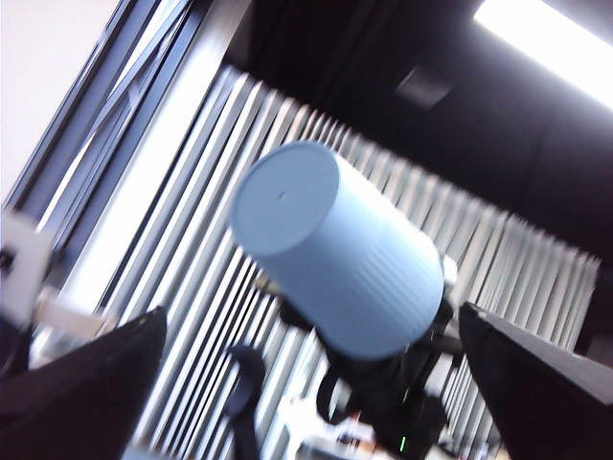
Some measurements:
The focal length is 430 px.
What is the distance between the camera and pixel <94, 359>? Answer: Roughly 96 millimetres.
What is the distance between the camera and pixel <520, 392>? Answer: Roughly 102 millimetres.
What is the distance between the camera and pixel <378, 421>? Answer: Roughly 417 millimetres.
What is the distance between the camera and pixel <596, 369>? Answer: Roughly 90 millimetres.
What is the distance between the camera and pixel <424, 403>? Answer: Roughly 408 millimetres.
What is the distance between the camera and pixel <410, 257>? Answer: Roughly 261 millimetres.
